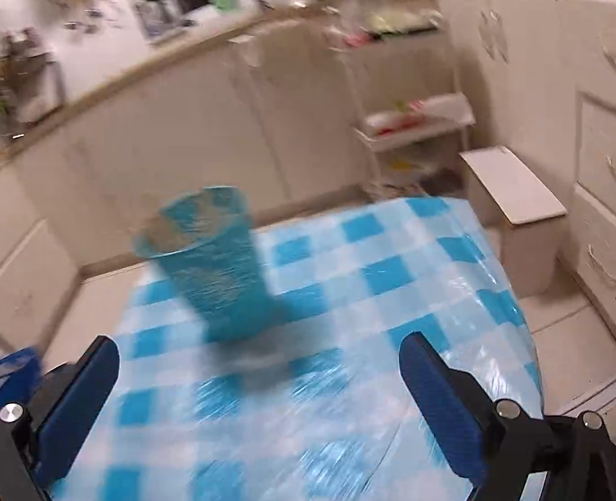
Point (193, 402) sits 14.1 in from the camera.
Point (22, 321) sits 40.6 in from the camera.
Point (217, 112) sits 45.6 in from the camera.
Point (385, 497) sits 9.1 in from the camera.
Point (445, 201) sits 20.8 in from the camera.
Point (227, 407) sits 13.7 in from the camera.
